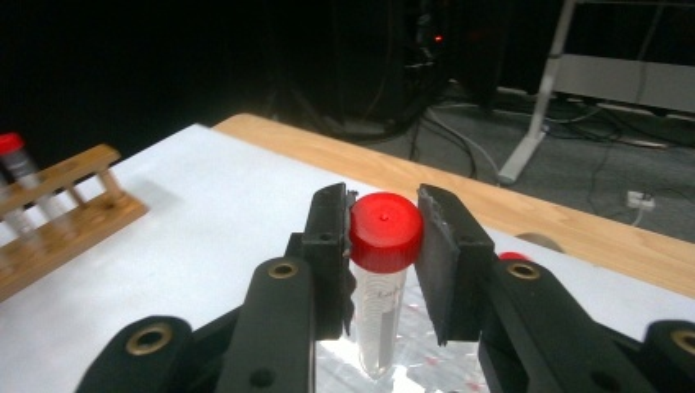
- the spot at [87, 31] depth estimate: 97 cm
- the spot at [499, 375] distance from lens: 6 cm
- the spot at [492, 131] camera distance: 173 cm
